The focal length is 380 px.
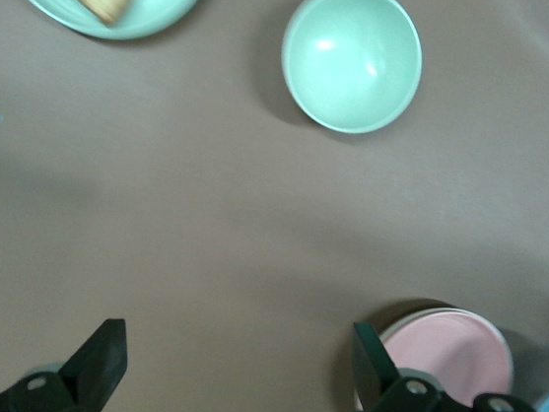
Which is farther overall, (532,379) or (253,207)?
(532,379)

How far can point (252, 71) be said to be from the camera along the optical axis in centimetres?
39.7

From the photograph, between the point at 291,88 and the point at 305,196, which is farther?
the point at 305,196

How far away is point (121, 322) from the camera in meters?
0.147

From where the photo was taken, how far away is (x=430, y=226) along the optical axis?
0.456 meters

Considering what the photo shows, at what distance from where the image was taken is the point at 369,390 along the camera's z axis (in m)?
0.126

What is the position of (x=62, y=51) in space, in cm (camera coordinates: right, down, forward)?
(-21.0, -15.3, 36.6)

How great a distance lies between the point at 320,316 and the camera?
455 millimetres

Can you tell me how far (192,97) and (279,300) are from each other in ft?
0.804

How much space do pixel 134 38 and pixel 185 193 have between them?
16.4cm

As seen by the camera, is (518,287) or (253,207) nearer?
(253,207)

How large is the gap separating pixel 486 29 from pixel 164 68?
0.358 m

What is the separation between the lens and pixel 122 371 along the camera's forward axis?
0.148 meters

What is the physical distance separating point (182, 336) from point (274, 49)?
1.088 feet

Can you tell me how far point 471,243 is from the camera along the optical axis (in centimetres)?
46.8

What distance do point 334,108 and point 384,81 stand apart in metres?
0.059

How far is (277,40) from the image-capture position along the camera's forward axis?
396 millimetres

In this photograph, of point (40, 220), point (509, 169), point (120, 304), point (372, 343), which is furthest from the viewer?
point (509, 169)

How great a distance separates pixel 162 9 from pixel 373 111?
9.23 inches

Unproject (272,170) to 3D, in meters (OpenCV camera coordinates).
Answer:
(-0.002, -0.040, 0.418)

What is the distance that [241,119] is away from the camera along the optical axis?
15.90 inches

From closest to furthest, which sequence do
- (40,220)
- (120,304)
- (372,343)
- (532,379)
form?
1. (372,343)
2. (40,220)
3. (120,304)
4. (532,379)

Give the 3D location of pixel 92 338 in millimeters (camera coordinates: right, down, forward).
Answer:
(-63, 46, 130)
